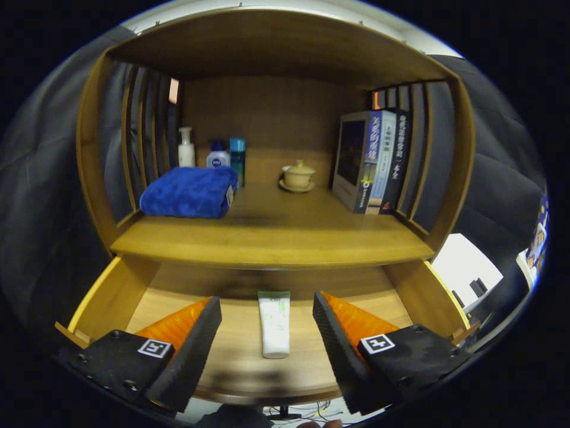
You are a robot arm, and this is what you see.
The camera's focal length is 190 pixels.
* **Euclidean distance the countertop at [273, 240] to the folded blue towel at [190, 191]:** 179 millimeters
* **real distance the wooden drawer at [112, 297] to point [249, 184]:** 462 millimeters
* **the wooden drawer at [112, 297] vs the blue-capped bottle at [218, 156] closest:** the wooden drawer
* **3D distance between the white pump bottle at [186, 148] and the blue-capped bottle at [218, 156]:** 95 millimeters
* **viewer distance to the white tube at [274, 324]:** 249 millimeters
* **direct distance the white tube at [274, 324]–the saucer at [297, 190]:** 351 millimeters
* **the white pump bottle at [186, 148] camera distance:** 439 millimeters
